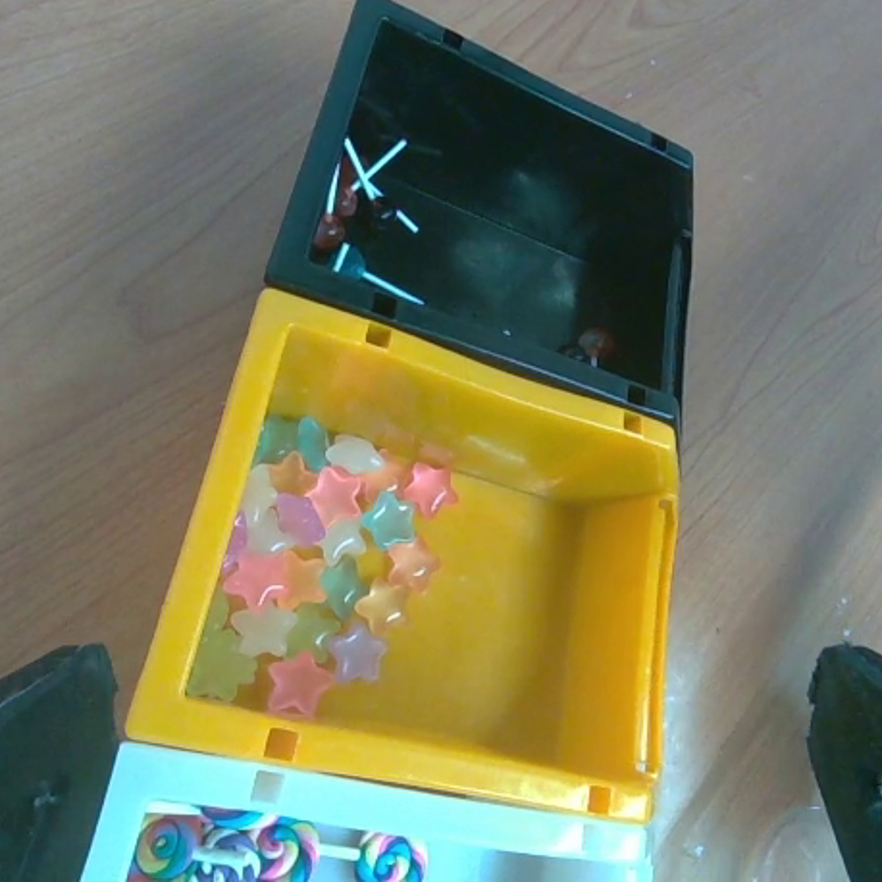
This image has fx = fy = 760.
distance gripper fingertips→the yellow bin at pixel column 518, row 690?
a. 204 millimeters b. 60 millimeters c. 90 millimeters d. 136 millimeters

a

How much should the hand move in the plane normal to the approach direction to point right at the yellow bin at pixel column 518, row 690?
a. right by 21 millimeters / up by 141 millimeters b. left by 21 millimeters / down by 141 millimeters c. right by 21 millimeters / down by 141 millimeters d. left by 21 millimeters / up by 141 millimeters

c

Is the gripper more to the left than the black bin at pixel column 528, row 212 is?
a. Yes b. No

a

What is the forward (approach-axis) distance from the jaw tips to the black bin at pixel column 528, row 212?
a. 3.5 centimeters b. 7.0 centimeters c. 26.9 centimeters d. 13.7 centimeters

c

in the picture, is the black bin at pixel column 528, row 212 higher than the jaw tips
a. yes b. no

a

